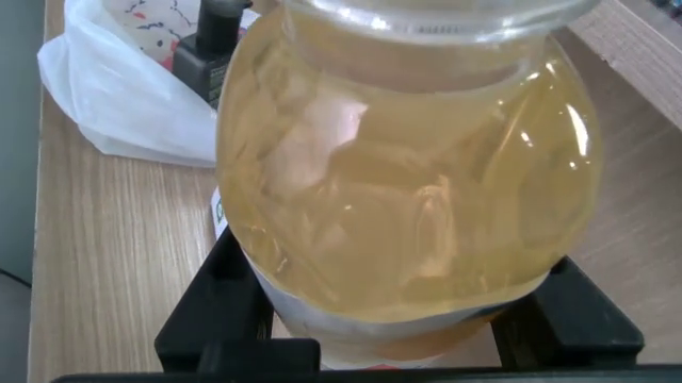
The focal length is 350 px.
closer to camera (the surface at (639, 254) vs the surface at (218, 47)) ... The surface at (218, 47).
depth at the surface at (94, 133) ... 28.1 cm.
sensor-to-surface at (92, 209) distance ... 26.7 cm.
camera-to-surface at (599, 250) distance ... 36.8 cm.
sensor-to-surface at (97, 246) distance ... 25.4 cm.
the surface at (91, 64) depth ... 25.0 cm.
